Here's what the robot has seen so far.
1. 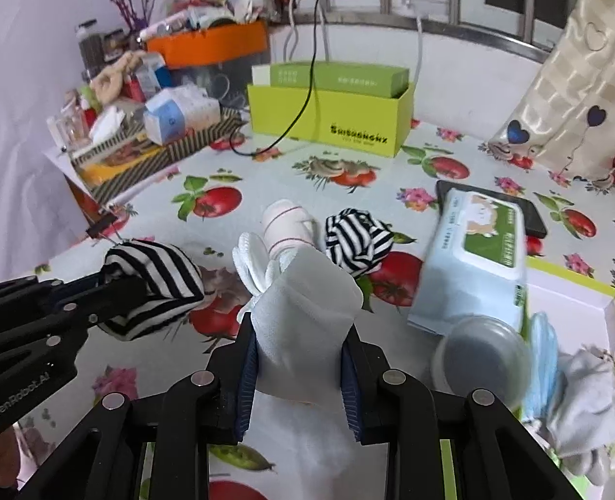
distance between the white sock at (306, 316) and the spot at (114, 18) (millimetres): 1190
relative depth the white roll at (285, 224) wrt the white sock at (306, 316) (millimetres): 167
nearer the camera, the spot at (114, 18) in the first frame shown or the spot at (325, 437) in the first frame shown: spot at (325, 437) in the first frame shown
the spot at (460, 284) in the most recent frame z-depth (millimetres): 197
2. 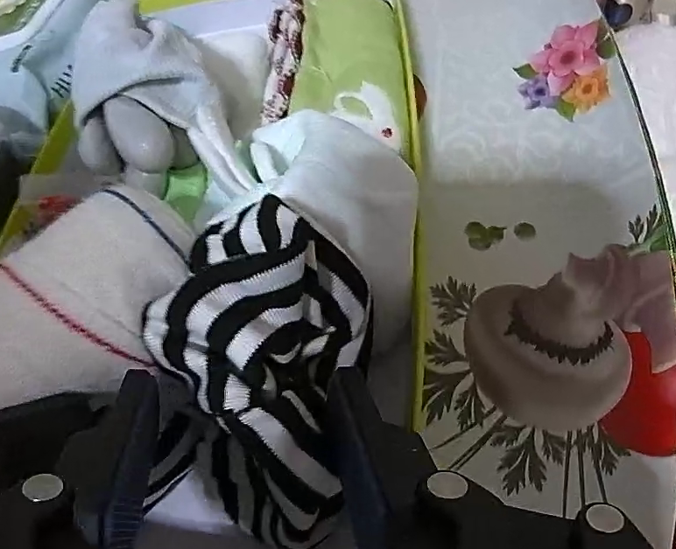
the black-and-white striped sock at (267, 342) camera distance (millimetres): 112
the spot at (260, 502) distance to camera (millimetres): 124
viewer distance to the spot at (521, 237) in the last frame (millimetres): 183
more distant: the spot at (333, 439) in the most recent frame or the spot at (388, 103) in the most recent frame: spot at (388, 103) in the most recent frame
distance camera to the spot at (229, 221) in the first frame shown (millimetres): 344
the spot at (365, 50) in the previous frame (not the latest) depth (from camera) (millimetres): 503
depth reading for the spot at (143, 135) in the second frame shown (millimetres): 151
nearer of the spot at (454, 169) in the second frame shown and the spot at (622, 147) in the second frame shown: spot at (622, 147) in the second frame shown
